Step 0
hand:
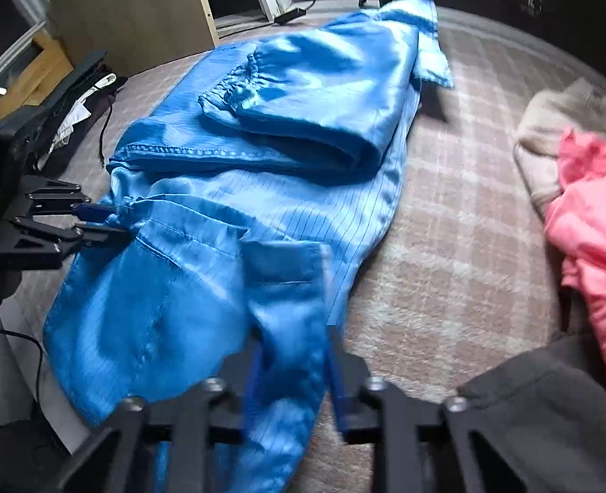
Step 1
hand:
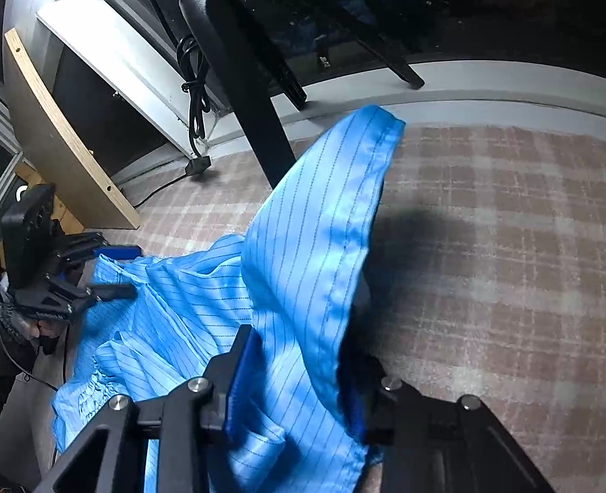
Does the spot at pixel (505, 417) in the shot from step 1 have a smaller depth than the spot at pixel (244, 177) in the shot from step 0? yes
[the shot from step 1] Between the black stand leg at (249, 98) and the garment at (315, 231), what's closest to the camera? the garment
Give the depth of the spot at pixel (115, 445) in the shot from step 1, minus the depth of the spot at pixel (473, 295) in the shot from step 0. -9.0 centimetres
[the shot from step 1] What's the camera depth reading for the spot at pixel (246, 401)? 8.8 centimetres
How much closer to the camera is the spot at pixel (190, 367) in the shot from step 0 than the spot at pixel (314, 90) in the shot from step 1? 12.7 centimetres
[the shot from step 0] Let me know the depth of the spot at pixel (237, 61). 30.2 centimetres
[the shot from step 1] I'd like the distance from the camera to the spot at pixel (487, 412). 5.9 centimetres
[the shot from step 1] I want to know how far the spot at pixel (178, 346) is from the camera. 15.7 centimetres
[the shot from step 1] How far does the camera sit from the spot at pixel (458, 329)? 9.7 centimetres
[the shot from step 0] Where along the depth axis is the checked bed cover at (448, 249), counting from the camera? 14.9 centimetres
